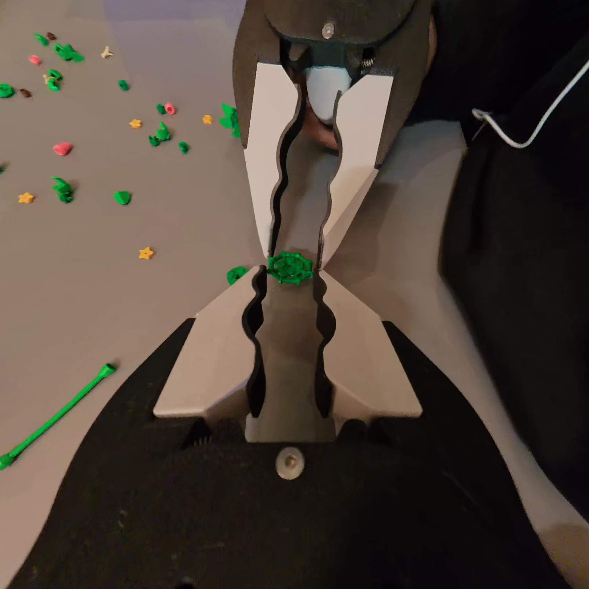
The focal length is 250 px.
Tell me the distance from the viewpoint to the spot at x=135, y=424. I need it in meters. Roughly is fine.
It's about 0.06 metres away.
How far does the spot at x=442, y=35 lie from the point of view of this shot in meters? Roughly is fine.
0.18 metres, roughly.
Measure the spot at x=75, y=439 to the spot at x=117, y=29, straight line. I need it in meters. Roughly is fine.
Straight line: 0.42 metres.
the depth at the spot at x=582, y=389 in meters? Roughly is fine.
I'd say 0.11 metres.
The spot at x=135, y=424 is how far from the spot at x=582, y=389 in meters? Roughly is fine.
It comes to 0.18 metres.
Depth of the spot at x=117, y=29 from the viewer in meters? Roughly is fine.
Somewhere near 0.28 metres.
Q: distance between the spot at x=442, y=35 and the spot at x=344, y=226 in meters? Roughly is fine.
About 0.17 metres apart.
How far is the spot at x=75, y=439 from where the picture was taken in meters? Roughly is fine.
0.14 metres, roughly.
